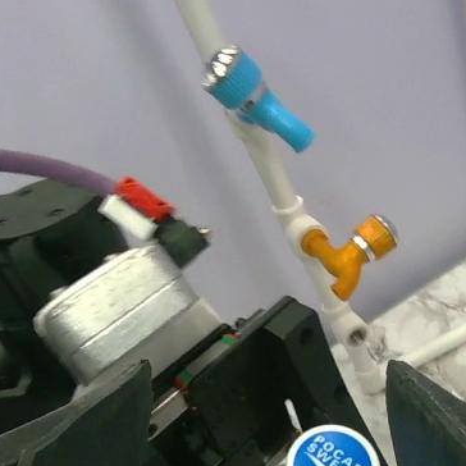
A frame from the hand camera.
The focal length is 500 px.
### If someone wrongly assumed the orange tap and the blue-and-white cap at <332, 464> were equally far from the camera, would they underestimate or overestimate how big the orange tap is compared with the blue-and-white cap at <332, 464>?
underestimate

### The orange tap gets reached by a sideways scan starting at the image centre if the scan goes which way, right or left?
right

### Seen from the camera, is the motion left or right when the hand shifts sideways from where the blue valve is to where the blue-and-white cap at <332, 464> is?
right

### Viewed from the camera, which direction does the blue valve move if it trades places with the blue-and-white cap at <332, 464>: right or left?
right

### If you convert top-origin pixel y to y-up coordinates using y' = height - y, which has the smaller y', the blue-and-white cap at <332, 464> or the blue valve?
the blue-and-white cap

